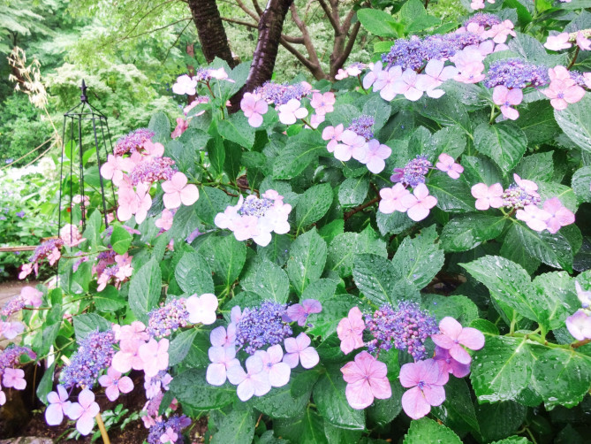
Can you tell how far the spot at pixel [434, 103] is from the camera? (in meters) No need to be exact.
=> 0.49
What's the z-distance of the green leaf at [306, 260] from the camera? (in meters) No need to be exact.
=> 0.45
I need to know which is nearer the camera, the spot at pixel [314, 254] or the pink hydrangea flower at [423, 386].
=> pink hydrangea flower at [423, 386]
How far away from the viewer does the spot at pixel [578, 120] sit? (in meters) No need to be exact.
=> 0.44
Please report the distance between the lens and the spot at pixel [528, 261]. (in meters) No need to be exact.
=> 0.45
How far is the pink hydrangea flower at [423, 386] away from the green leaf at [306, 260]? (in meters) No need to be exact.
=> 0.16
